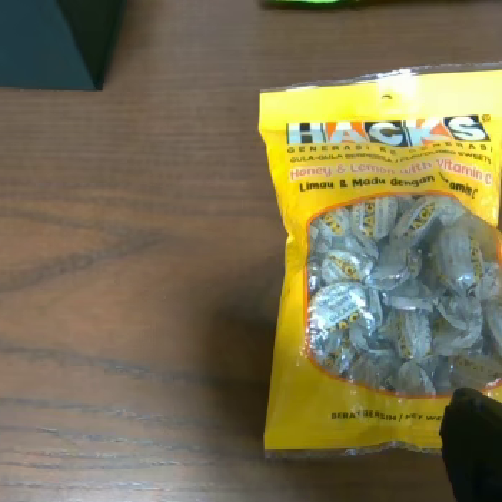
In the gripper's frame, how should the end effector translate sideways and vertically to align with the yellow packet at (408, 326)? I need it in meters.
Right: 0.073 m and down: 0.027 m

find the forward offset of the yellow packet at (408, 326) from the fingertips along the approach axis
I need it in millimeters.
78 mm

